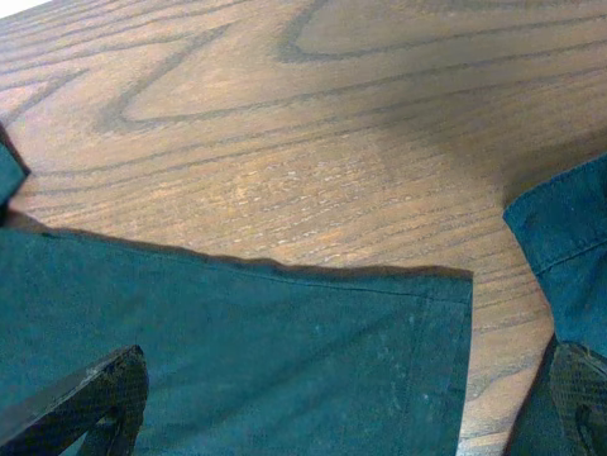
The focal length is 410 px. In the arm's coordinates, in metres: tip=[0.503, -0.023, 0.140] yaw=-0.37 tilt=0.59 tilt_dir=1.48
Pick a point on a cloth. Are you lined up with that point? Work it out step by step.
Cloth: pixel (307, 362)
Where the gripper would land: (391, 320)
Error right in the image ≈ -0.049 m
Error up in the image ≈ -0.025 m
Image right, in the arm's axes = (cos(yaw), sin(yaw)) = (cos(-0.37), sin(-0.37)) = (0.932, -0.362)
Image up, in the arm's axes = (-sin(yaw), cos(yaw)) = (0.362, 0.932)
Move = error right * image right + error up * image up = -0.049 * (0.932, -0.362) + (-0.025) * (0.362, 0.932) = (-0.055, -0.006) m
Goal = tip + move = (0.503, -0.023) + (-0.055, -0.006) = (0.448, -0.029) m
Distance to move = sqrt((-0.055)^2 + (-0.006)^2) = 0.055 m
Lined up (within 0.02 m)? 0.055 >= 0.02, so no
